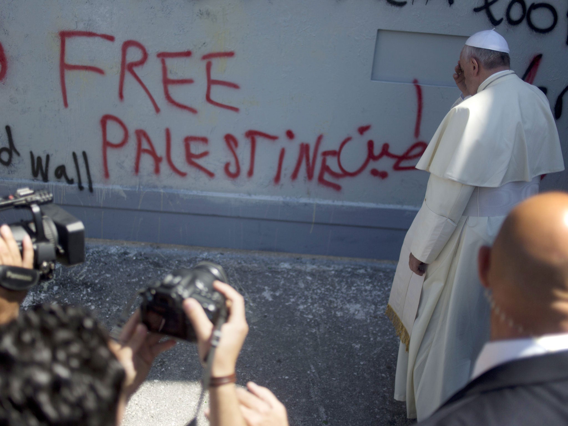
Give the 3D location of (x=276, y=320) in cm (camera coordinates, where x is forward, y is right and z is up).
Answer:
(297, -5, -73)

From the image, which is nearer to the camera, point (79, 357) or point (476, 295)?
point (79, 357)

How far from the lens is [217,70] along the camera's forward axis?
3414 millimetres

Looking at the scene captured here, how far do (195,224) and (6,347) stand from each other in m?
3.15

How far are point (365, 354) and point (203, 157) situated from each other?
79.0 inches

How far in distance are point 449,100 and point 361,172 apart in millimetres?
882

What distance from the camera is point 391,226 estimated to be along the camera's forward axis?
374cm

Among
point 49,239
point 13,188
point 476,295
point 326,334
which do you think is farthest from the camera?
point 13,188

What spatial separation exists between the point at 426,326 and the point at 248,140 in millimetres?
2097

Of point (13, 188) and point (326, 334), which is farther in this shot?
point (13, 188)

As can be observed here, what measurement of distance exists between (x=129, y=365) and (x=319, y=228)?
2815mm

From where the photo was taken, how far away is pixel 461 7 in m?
3.24

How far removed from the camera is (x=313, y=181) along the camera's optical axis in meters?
3.70

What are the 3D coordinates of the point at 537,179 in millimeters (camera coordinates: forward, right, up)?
(2146, 1242, 165)

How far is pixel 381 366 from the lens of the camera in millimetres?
2639

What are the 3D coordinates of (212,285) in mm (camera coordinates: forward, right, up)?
(1107, -181, -183)

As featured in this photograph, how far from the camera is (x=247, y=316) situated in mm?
3006

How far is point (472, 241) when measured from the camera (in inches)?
78.2

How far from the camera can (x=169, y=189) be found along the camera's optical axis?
373 cm

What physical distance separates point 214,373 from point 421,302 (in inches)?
61.8

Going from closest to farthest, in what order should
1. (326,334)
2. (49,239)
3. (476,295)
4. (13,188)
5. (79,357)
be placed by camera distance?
(79,357), (49,239), (476,295), (326,334), (13,188)

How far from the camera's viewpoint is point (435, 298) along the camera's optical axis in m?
2.10

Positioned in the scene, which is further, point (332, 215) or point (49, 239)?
point (332, 215)
